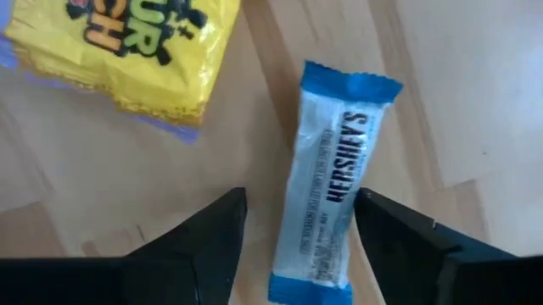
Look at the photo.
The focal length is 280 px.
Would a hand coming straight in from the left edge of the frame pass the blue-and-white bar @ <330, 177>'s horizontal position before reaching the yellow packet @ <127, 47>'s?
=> No.
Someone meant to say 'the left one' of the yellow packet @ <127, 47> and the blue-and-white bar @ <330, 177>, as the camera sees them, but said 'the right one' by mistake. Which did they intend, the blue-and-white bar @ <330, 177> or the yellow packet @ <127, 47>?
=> The yellow packet.
